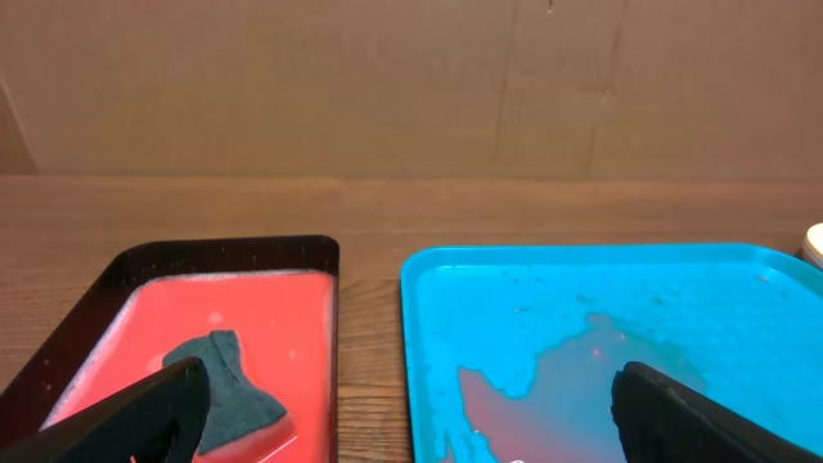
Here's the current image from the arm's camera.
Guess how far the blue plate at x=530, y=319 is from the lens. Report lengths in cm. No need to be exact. 36
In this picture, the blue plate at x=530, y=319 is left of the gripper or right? right
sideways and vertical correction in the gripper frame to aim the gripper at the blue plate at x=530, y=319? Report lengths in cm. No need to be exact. right 10; down 15
